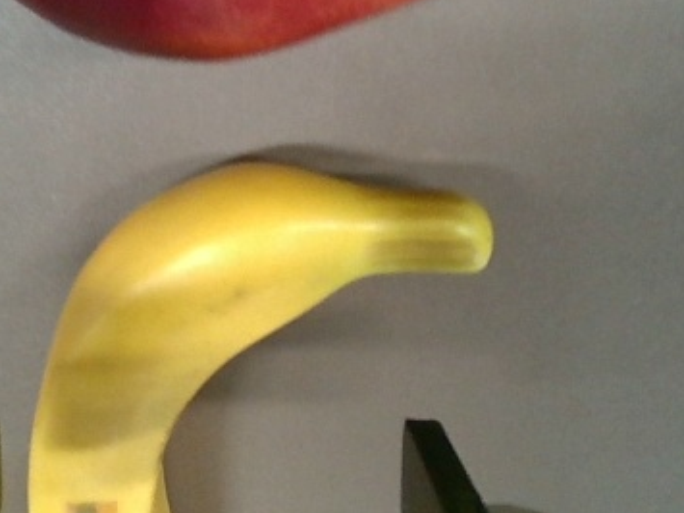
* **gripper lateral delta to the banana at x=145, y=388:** Left: 1 cm
